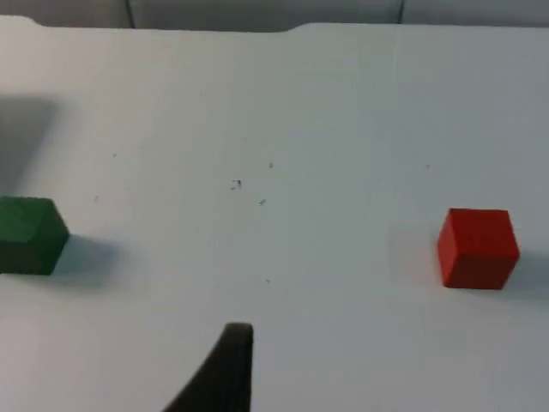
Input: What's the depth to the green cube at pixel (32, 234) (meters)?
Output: 0.440 m.
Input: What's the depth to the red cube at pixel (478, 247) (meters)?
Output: 0.417 m.
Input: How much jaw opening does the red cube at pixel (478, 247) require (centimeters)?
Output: 7.1 cm.
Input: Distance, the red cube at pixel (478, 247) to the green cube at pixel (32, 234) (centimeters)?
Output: 36.4 cm.
